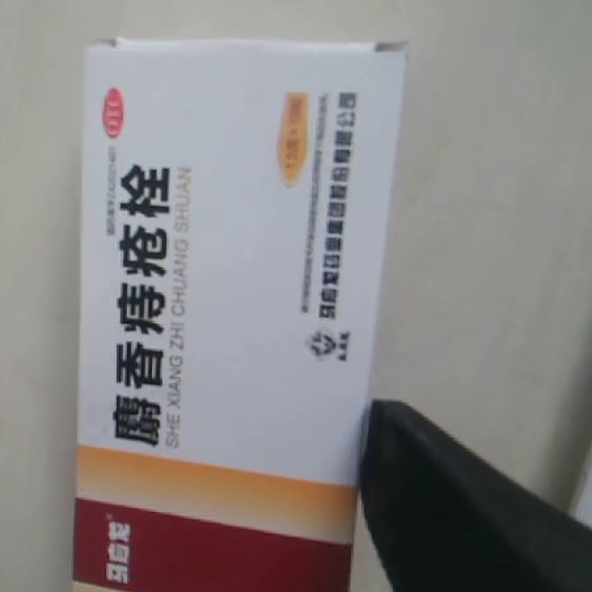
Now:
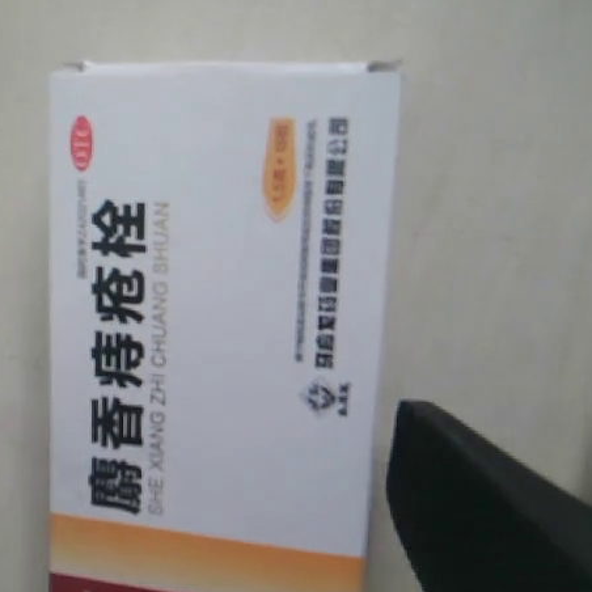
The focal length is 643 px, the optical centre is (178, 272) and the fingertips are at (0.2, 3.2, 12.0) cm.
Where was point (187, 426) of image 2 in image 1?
[202, 369]
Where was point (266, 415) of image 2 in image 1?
[273, 360]
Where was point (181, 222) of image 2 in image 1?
[202, 186]
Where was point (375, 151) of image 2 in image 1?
[380, 124]
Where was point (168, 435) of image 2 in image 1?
[184, 376]
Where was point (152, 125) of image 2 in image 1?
[178, 97]
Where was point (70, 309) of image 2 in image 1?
[99, 263]
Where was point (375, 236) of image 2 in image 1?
[377, 201]
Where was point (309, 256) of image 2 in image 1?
[317, 218]
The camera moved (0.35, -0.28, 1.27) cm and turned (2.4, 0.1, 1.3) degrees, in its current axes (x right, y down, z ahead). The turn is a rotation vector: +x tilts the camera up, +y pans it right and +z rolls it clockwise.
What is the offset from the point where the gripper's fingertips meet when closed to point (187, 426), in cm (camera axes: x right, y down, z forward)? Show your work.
Same point in image 1: (202, 369)
Lens distortion: small
With the camera's turn undone = (202, 369) rotated by (-2.4, -0.1, -1.3) degrees = (204, 396)
Shift in y = 396 - 426 = -30 px
Pixels from centre = 396 - 272 = 124 px
Depth = (focal length * move down - pixels from centre * move ahead) / shift = (643 * (-0.28) - 124 * 1.27) / (-30) = (-180.04 - 157.48) / (-30) = -337.52 / (-30) = 11.3 cm
Right of the camera = (x - centre x) * depth / focal length = (187 - 178) * 11.3 / 643 = 0.2 cm
Down from the camera = (y - centre y) * depth / focal length = (426 - 272) * 11.3 / 643 = 2.7 cm
From the fingertips = (right, down, depth) - fingertips = (0.2, 2.7, 11.3) - (0.2, 3.2, 12.0) = (0.0, -0.5, -0.7) cm
Is that point where the fingertips would close? yes
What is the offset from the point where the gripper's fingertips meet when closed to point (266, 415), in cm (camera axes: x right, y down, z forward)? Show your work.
Same point in image 1: (273, 360)
Lens distortion: small
With the camera's turn undone = (273, 360) rotated by (-2.4, -0.1, -1.3) degrees = (275, 385)
Shift in y = 385 - 415 = -30 px
Pixels from centre = 385 - 272 = 113 px
Depth = (focal length * move down - pixels from centre * move ahead) / shift = (643 * (-0.28) - 113 * 1.27) / (-30) = (-180.04 - 143.51) / (-30) = -323.55 / (-30) = 10.8 cm
Right of the camera = (x - centre x) * depth / focal length = (266 - 178) * 10.8 / 643 = 1.5 cm
Down from the camera = (y - centre y) * depth / focal length = (415 - 272) * 10.8 / 643 = 2.4 cm
From the fingertips = (right, down, depth) - fingertips = (1.5, 2.4, 10.8) - (0.2, 3.2, 12.0) = (1.3, -0.8, -1.2) cm
Is that point where the fingertips would close? maybe
